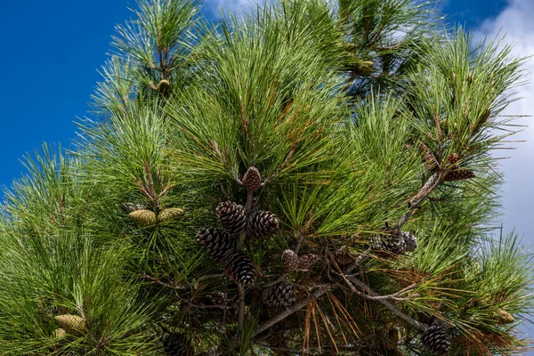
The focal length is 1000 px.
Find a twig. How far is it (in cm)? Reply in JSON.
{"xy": [387, 303], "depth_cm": 207.8}
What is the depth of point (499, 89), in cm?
211.7
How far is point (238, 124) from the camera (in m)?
1.894
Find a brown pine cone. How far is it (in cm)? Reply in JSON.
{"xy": [458, 174], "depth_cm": 208.9}
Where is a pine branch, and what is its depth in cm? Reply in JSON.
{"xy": [290, 310], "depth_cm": 203.1}
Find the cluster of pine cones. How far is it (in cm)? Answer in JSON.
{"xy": [236, 228], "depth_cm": 187.9}
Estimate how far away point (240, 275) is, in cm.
189.8
